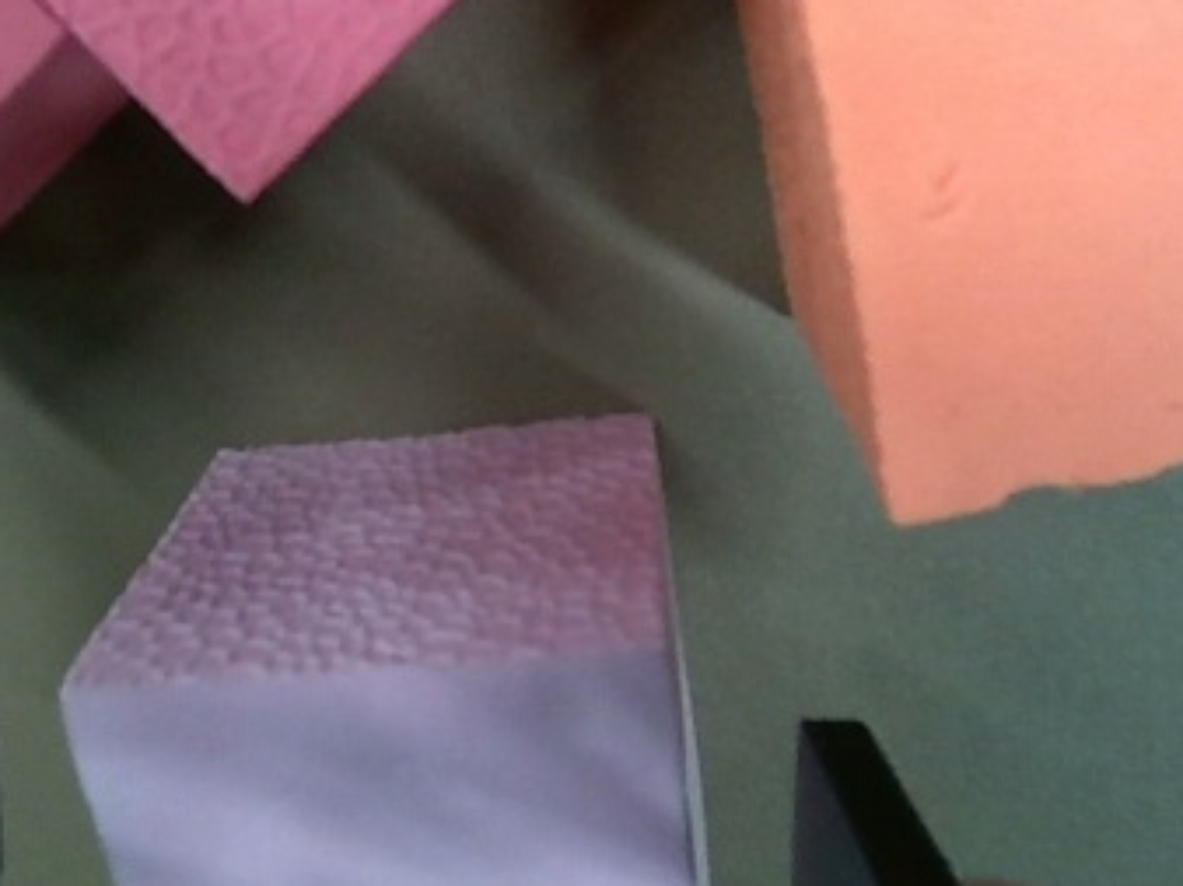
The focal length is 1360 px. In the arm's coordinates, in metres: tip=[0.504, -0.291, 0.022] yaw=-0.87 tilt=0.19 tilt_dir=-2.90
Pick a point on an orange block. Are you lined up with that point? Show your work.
Orange block: pixel (1177, 50)
Where the gripper would land: (398, 787)
Gap right in the image ≈ 0.068 m
Gap up in the image ≈ 0.092 m
Image right, in the arm's axes = (cos(yaw), sin(yaw)) = (cos(-0.87), sin(-0.87)) = (0.645, -0.764)
Image up, in the arm's axes = (-sin(yaw), cos(yaw)) = (0.764, 0.645)
Move = gap right × image right + gap up × image up = 0.068 × (0.645, -0.764) + 0.092 × (0.764, 0.645) = (0.114, 0.007) m
Target = tip + move = (0.504, -0.291) + (0.114, 0.007) = (0.618, -0.284) m
Length of the move = √(0.114² + 0.007²) = 0.114 m
Lined up (within 0.02 m)? 0.114 ≥ 0.02, so no
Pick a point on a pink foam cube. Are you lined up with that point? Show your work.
Pink foam cube: pixel (383, 733)
Where the gripper would land: (398, 787)
Gap right in the image ≈ 0.003 m
Gap up in the image ≈ 0.029 m
Image right, in the arm's axes = (cos(yaw), sin(yaw)) = (cos(-0.87), sin(-0.87)) = (0.645, -0.764)
Image up, in the arm's axes = (-sin(yaw), cos(yaw)) = (0.764, 0.645)
Move = gap right × image right + gap up × image up = 0.003 × (0.645, -0.764) + 0.029 × (0.764, 0.645) = (0.024, 0.016) m
Target = tip + move = (0.504, -0.291) + (0.024, 0.016) = (0.528, -0.275) m
Length of the move = √(0.024² + 0.016²) = 0.029 m
Lined up (within 0.02 m)? 0.029 ≥ 0.02, so no
